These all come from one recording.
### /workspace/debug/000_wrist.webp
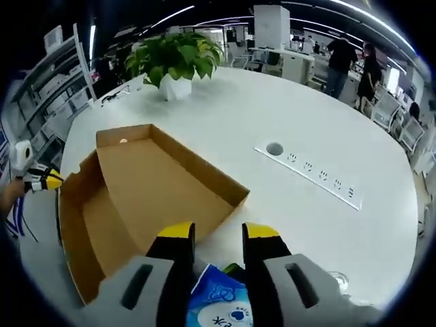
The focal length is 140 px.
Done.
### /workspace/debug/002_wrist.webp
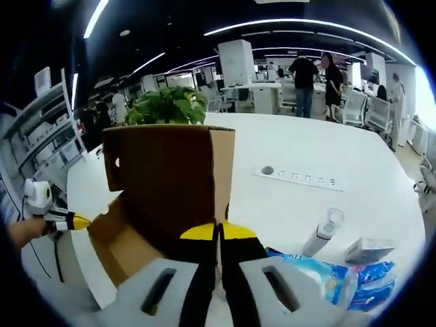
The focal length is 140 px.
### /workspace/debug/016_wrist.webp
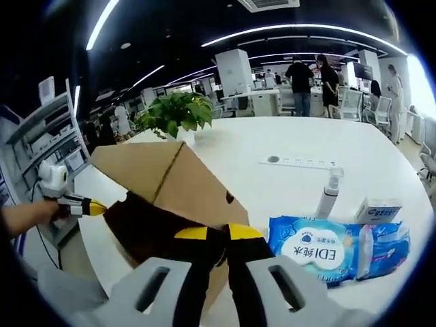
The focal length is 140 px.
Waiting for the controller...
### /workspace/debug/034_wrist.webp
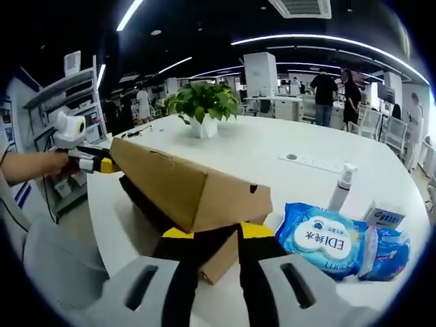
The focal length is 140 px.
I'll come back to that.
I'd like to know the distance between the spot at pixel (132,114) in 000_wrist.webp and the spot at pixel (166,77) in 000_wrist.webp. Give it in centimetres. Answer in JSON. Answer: {"answer_cm": 22.7}
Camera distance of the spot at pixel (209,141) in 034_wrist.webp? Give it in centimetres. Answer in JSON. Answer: {"answer_cm": 68.7}
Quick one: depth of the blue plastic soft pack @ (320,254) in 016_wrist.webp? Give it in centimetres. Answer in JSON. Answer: {"answer_cm": 14.0}
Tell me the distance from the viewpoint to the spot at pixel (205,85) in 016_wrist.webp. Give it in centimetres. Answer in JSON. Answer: {"answer_cm": 535.0}
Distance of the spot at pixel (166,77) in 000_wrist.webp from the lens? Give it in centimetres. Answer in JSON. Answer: {"answer_cm": 43.9}
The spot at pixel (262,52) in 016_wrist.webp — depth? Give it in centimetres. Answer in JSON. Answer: {"answer_cm": 449.0}
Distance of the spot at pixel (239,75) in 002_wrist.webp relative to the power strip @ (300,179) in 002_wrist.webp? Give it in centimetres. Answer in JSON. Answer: {"answer_cm": 521.2}
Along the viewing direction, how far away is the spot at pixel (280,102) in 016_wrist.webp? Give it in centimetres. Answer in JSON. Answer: {"answer_cm": 265.3}
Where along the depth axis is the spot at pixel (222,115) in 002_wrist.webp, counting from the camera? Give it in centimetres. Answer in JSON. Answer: {"answer_cm": 101.3}
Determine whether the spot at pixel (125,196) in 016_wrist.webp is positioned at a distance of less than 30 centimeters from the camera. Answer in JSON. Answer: {"answer": false}
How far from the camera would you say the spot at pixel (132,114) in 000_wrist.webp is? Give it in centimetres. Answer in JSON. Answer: {"answer_cm": 51.7}
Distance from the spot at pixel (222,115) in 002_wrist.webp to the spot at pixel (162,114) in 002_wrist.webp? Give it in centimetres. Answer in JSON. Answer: {"answer_cm": 57.0}
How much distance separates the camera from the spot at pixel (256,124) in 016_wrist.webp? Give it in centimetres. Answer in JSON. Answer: {"answer_cm": 84.6}
